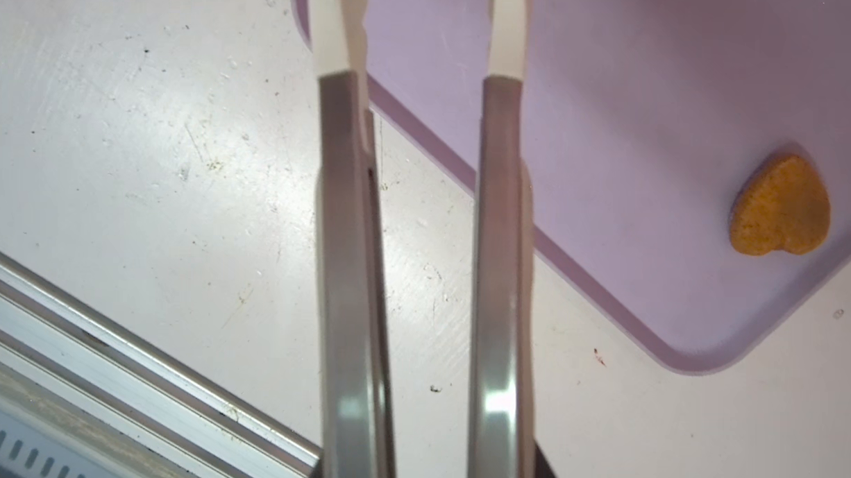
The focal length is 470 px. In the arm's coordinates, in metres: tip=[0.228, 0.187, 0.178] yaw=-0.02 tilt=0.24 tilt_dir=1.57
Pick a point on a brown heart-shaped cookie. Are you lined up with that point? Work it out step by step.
Brown heart-shaped cookie: pixel (784, 212)
Going straight down, the gripper lands at: (442, 208)
Gap right in the picture ≈ 0.183 m
Gap up in the picture ≈ 0.003 m
Picture right, in the arm's axes = (cos(yaw), sin(yaw)) = (cos(-0.02), sin(-0.02)) = (1.000, -0.020)
Picture up, in the arm's axes = (-sin(yaw), cos(yaw)) = (0.020, 1.000)
Move = gap right × picture right + gap up × picture up = 0.183 × (1.000, -0.020) + 0.003 × (0.020, 1.000) = (0.183, -0.001) m
Target = tip + move = (0.228, 0.187) + (0.183, -0.001) = (0.411, 0.186) m
Length of the move = √(0.183² + (-0.001)²) = 0.183 m
Lined up (within 0.02 m)? 0.183 ≥ 0.02, so no
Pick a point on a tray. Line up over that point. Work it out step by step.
Tray: pixel (760, 10)
Going straight down, the gripper lands at: (442, 208)
Gap right in the picture ≈ 0.160 m
Gap up in the picture ≈ 0.099 m
Picture right, in the arm's axes = (cos(yaw), sin(yaw)) = (cos(-0.02), sin(-0.02)) = (1.000, -0.020)
Picture up, in the arm's axes = (-sin(yaw), cos(yaw)) = (0.020, 1.000)
Move = gap right × picture right + gap up × picture up = 0.160 × (1.000, -0.020) + 0.099 × (0.020, 1.000) = (0.162, 0.096) m
Target = tip + move = (0.228, 0.187) + (0.162, 0.096) = (0.390, 0.283) m
Length of the move = √(0.162² + 0.096²) = 0.188 m
Already lined up (within 0.02 m)? 0.188 ≥ 0.02, so no
